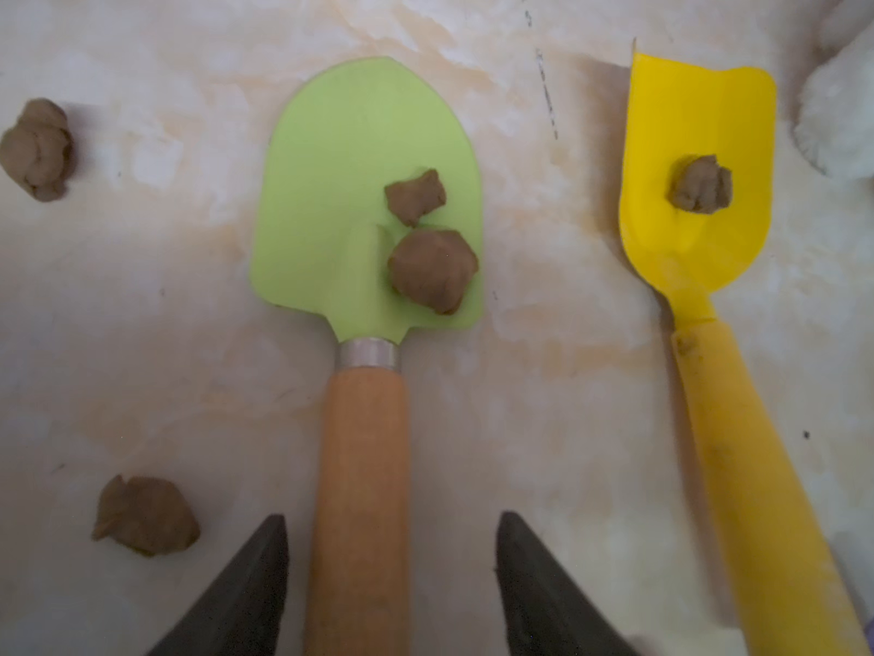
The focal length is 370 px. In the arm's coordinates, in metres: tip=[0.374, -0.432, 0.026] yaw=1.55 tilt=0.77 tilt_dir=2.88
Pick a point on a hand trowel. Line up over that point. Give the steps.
Hand trowel: at (367, 128)
Going straight down, the gripper lands at: (389, 532)
Error right in the image ≈ -0.007 m
Error up in the image ≈ 0.122 m
Image right, in the arm's axes = (cos(yaw), sin(yaw)) = (cos(1.55), sin(1.55)) = (0.021, 1.000)
Image up, in the arm's axes = (-sin(yaw), cos(yaw)) = (-1.000, 0.021)
Move = error right × image right + error up × image up = -0.007 × (0.021, 1.000) + 0.122 × (-1.000, 0.021) = (-0.122, -0.004) m
Target = tip + move = (0.374, -0.432) + (-0.122, -0.004) = (0.252, -0.436) m
Distance to move = √((-0.122)² + (-0.004)²) = 0.122 m
Already lined up (within 0.02 m)? 0.122 ≥ 0.02, so no
